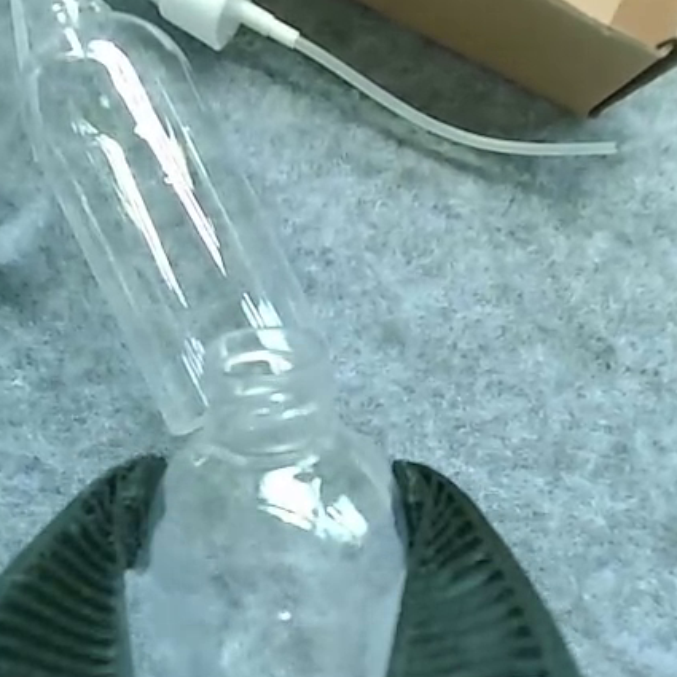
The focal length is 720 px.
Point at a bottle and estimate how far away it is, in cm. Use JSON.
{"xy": [174, 233], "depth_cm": 15.5}
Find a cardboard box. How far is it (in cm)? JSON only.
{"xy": [585, 32], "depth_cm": 16.9}
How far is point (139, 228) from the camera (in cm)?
16.0
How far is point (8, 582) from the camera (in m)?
0.09
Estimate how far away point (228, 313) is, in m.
0.15
